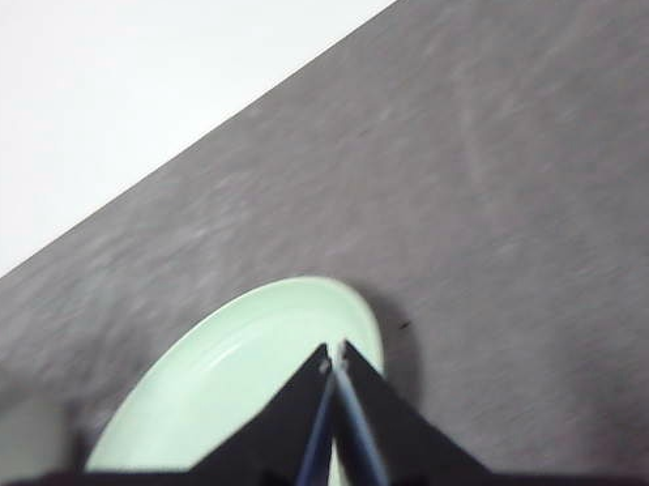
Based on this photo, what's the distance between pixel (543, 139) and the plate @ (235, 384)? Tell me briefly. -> They're about 23.8 cm apart.
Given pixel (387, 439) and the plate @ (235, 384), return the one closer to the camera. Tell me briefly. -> Pixel (387, 439) is in front.
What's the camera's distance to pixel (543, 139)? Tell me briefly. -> 35.4 cm.
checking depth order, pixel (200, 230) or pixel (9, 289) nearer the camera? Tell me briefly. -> Pixel (200, 230) is nearer the lens.
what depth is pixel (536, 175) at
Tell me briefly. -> Pixel (536, 175) sits about 33.4 cm away.
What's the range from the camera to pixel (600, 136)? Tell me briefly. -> Looks like 32.6 cm.
